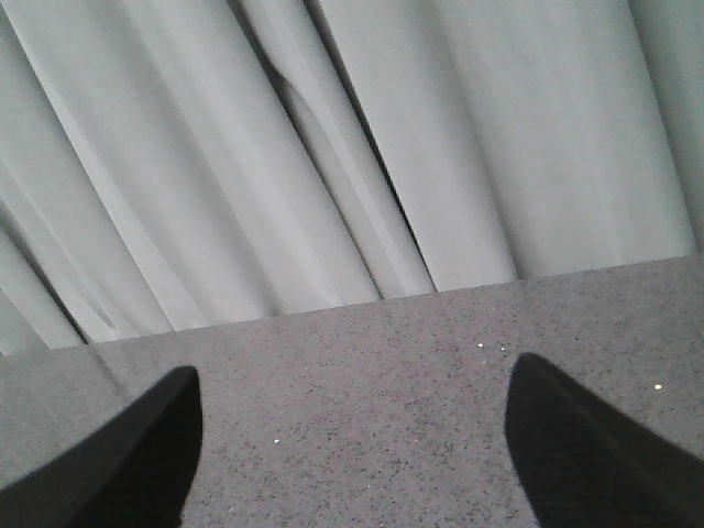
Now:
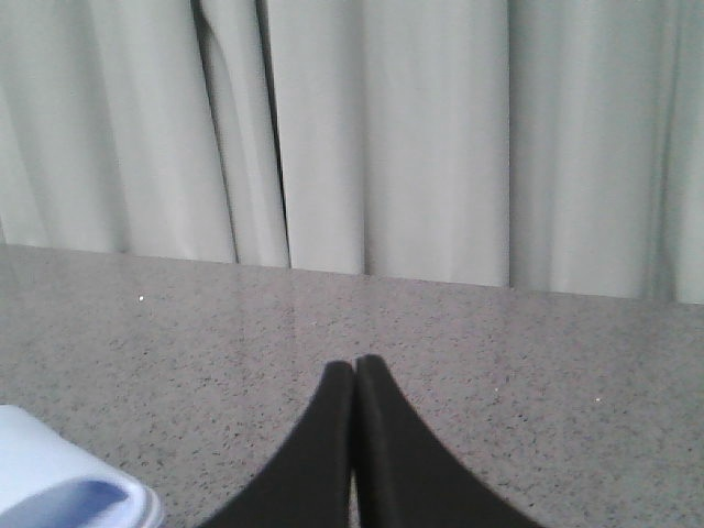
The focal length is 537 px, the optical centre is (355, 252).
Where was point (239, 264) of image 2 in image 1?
[384, 300]
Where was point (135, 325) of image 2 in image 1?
[312, 401]
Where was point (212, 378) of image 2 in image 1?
[405, 457]
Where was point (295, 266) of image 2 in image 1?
[441, 289]
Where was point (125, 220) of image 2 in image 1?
[267, 284]
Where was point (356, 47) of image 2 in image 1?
[440, 48]
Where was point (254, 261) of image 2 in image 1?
[398, 293]
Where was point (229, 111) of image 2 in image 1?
[329, 157]
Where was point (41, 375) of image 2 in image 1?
[247, 482]
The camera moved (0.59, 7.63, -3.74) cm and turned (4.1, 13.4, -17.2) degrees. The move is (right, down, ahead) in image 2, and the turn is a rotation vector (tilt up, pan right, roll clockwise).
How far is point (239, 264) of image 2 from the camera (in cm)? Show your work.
In image 1: (384, 300)
Lens distortion: small
With the camera's turn undone = (384, 300) rotated by (-4.1, -13.4, 17.2) degrees = (237, 327)
Shift in y = 327 - 264 = 63 px
Pixels from centre = 327 - 252 = 75 px
Depth = (focal length * move down - pixels from centre * move ahead) / shift = (537 * 7.63 - 75 * (-3.74)) / 63 = (4097.31 - (-280.5)) / 63 = 4377.81 / 63 = 69.5 cm
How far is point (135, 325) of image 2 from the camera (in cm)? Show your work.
In image 1: (312, 401)
Lens distortion: small
With the camera's turn undone = (312, 401) rotated by (-4.1, -13.4, 17.2) degrees = (127, 412)
Shift in y = 412 - 325 = 87 px
Pixels from centre = 412 - 252 = 160 px
Depth = (focal length * move down - pixels from centre * move ahead) / shift = (537 * 7.63 - 160 * (-3.74)) / 87 = (4097.31 - (-598.4)) / 87 = 4695.71 / 87 = 54.0 cm
